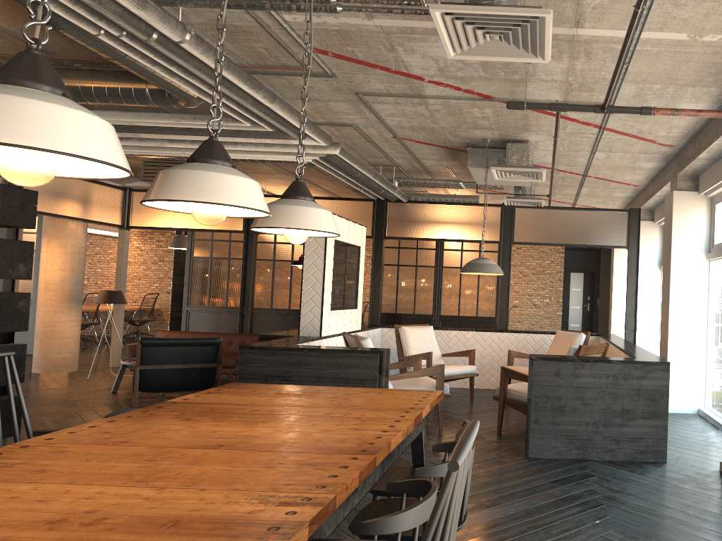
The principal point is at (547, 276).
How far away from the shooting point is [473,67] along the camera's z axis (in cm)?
461

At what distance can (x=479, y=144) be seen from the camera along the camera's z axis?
6.94 m

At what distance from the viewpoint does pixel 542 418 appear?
189 inches

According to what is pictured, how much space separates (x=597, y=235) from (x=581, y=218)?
372 mm

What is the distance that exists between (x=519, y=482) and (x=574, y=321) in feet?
40.0

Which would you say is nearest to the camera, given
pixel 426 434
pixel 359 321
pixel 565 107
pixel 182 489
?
pixel 182 489

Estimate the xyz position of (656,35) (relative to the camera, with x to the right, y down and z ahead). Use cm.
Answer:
(72, -161, 393)

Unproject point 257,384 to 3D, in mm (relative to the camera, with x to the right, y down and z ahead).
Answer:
(-1551, 583, 3148)

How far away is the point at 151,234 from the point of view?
13.8m

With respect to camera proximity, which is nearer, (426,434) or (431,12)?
(431,12)

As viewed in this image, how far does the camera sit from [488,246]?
1012 cm

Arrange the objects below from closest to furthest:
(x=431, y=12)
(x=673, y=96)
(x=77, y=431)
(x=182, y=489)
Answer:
(x=182, y=489) → (x=77, y=431) → (x=431, y=12) → (x=673, y=96)

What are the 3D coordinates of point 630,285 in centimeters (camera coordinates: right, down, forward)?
(129, 14, 906)

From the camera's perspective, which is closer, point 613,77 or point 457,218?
point 613,77

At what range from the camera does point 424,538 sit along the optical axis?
104 centimetres

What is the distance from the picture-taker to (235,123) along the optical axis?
5.11 metres

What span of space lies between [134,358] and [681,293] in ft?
22.2

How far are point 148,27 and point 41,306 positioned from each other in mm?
6944

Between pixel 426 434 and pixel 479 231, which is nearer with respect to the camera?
pixel 426 434

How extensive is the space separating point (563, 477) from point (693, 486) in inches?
36.9

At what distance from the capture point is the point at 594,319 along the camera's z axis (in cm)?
1640

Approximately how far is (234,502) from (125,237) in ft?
31.2

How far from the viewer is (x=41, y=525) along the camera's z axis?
4.13 ft
